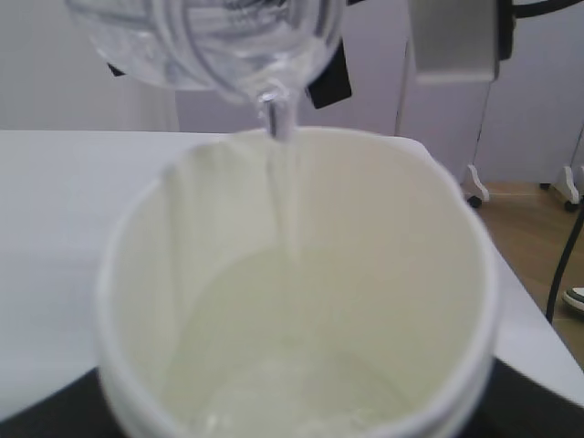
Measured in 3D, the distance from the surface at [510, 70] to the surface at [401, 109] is 0.41 metres.
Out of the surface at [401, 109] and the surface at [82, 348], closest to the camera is the surface at [82, 348].
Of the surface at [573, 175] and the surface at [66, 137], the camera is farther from the surface at [573, 175].
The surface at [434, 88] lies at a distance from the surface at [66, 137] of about 1.43 metres.
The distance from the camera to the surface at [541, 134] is 1.79 metres.
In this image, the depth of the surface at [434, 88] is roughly 1.65 metres.
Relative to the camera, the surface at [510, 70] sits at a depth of 1.65 metres.
